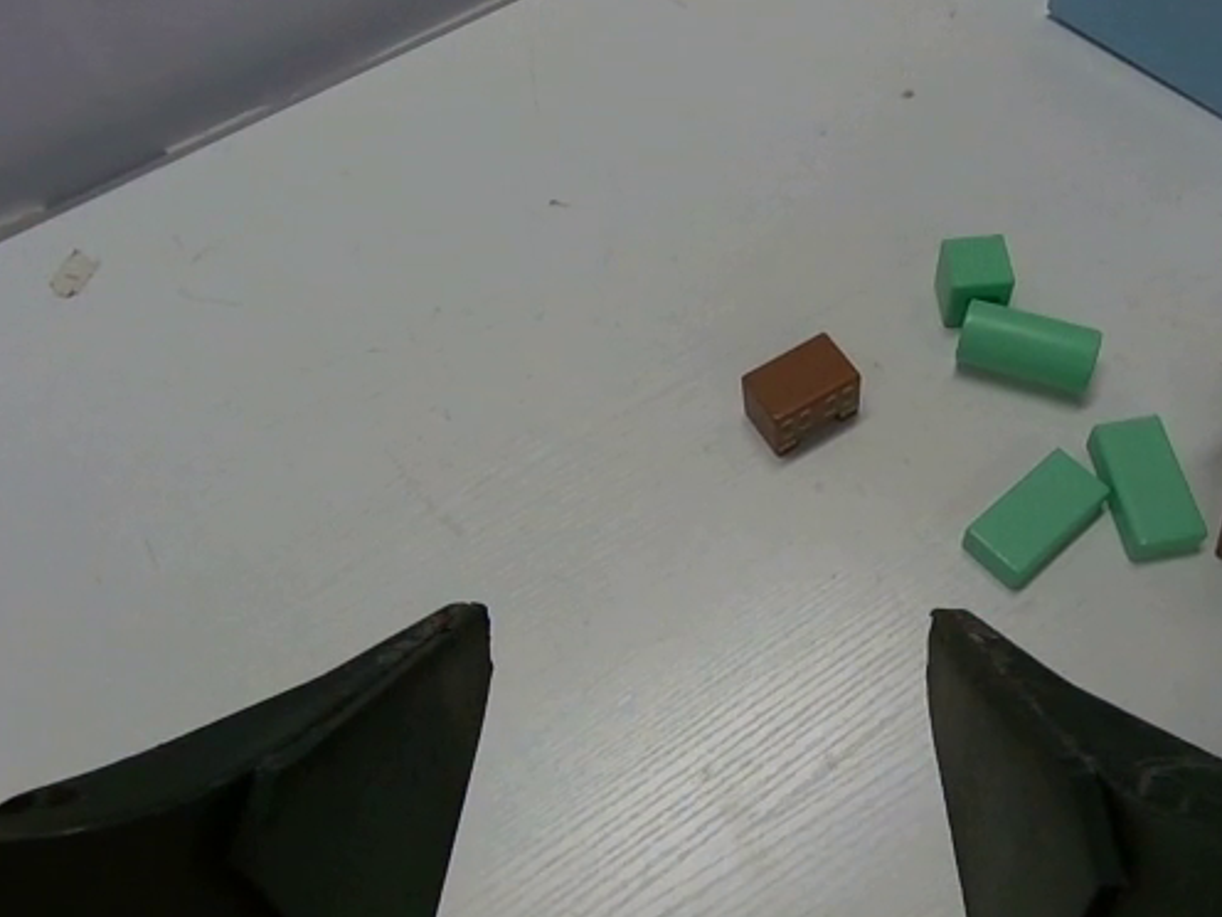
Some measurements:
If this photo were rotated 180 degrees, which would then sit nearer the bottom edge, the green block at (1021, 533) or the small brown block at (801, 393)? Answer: The small brown block.
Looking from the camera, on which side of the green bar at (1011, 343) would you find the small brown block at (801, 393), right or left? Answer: Left.
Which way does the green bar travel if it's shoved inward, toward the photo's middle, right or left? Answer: Left.
